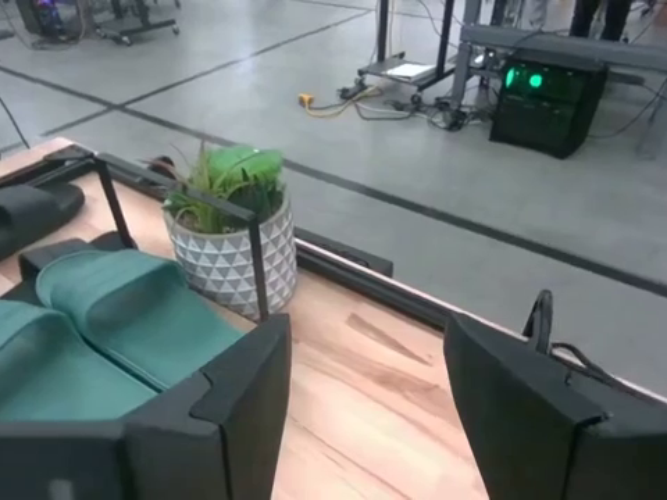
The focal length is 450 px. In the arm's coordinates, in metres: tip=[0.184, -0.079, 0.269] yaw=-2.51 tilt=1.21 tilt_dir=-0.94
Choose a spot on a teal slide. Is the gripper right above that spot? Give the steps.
Teal slide: pixel (11, 368)
Where the gripper would land: below the image
Offset right in the image ~ -0.256 m
Offset up in the image ~ 0.133 m
Image right, in the arm's axes = (cos(yaw), sin(yaw)) = (cos(-2.51), sin(-2.51)) = (-0.807, -0.590)
Image up, in the arm's axes = (-sin(yaw), cos(yaw)) = (0.590, -0.807)
Move = offset right * image right + offset up * image up = -0.256 * (-0.807, -0.590) + 0.133 * (0.590, -0.807) = (0.285, 0.044) m
Target = tip + move = (0.184, -0.079) + (0.285, 0.044) = (0.469, -0.035) m
Length of the move = sqrt(0.285**2 + 0.044**2) = 0.288 m
Lined up (within 0.02 m)? 0.288 >= 0.02, so no
